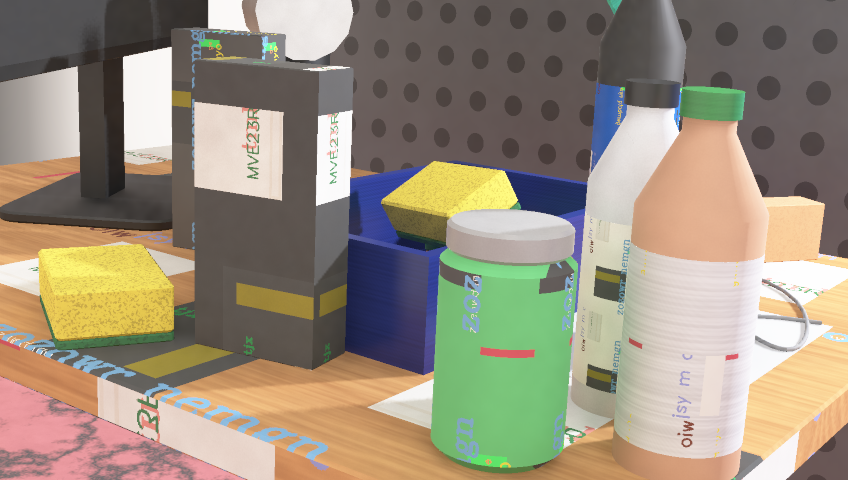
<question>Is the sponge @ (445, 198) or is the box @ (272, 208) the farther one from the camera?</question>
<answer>sponge</answer>
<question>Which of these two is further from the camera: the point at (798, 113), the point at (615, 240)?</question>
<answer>point at (798, 113)</answer>
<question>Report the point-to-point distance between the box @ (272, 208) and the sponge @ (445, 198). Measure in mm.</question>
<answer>187</answer>
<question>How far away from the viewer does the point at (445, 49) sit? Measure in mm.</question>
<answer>1492</answer>
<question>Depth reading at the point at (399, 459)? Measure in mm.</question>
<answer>577</answer>
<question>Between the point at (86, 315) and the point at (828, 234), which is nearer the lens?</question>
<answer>point at (86, 315)</answer>
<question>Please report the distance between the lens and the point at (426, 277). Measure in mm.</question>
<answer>684</answer>
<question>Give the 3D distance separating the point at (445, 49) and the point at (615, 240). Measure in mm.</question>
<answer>910</answer>
